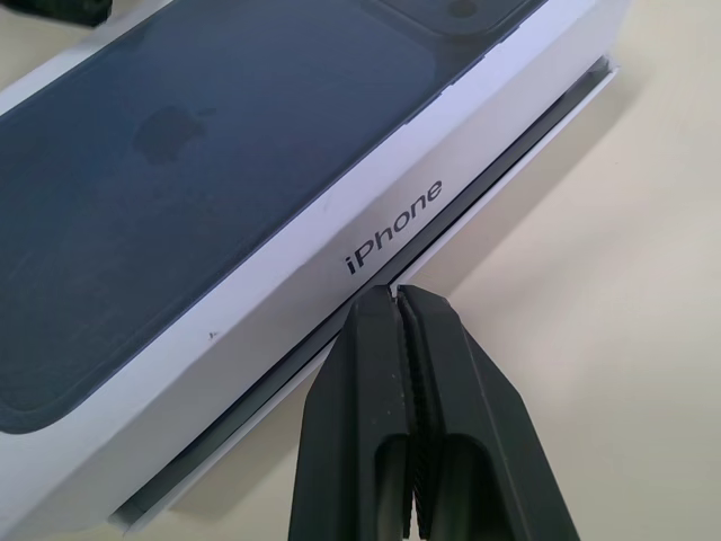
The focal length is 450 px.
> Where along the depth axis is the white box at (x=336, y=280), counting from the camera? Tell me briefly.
The depth is 9.6 centimetres.
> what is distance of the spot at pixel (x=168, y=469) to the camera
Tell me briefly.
Estimated at 9.7 centimetres.
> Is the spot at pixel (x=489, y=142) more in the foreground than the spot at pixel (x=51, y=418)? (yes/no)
no
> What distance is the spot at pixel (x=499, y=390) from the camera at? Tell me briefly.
Close to 6.6 centimetres.
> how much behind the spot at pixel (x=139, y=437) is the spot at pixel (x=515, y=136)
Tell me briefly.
Approximately 4.3 centimetres.
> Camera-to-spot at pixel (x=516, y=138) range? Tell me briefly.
The depth is 12.4 centimetres.
